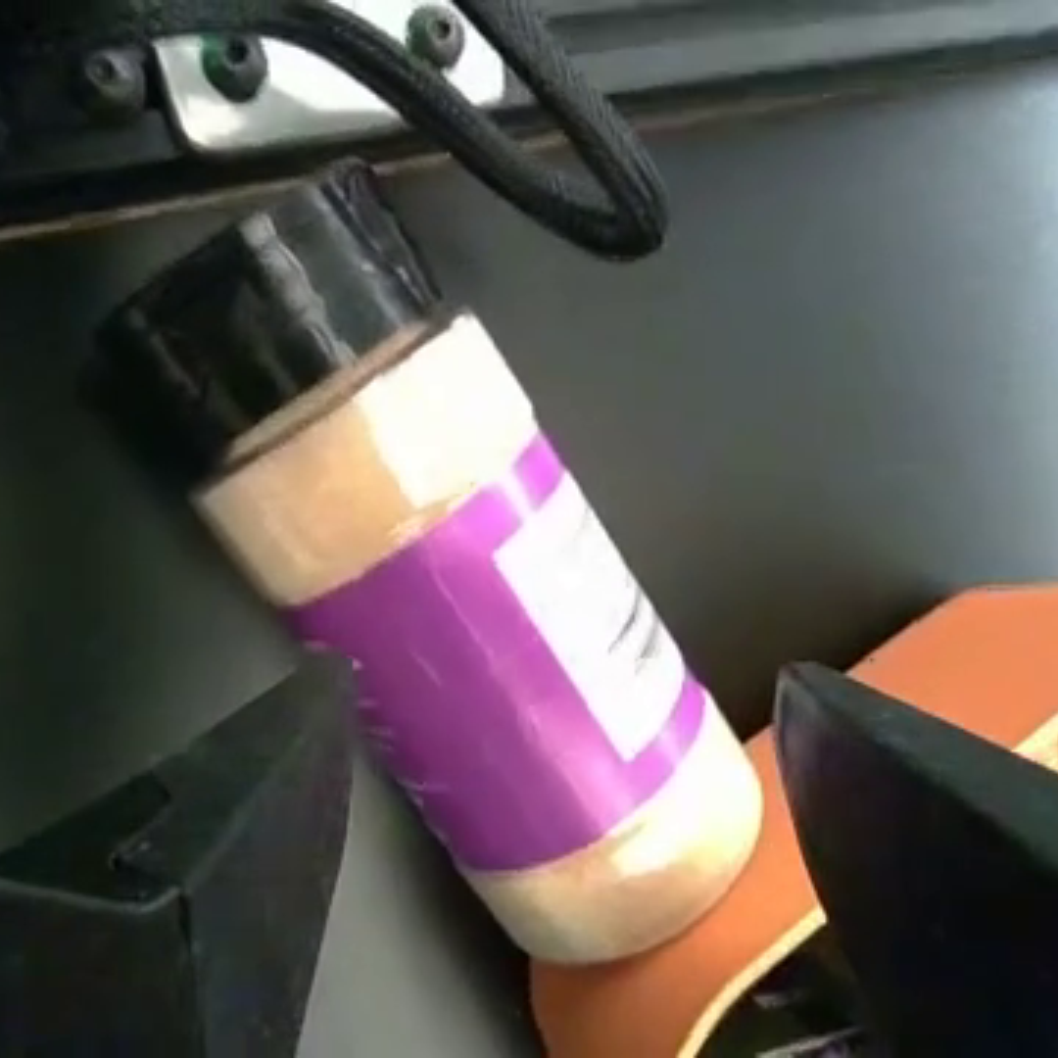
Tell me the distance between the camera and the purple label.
13.0 centimeters
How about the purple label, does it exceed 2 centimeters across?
yes
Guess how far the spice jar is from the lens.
12.2 centimeters
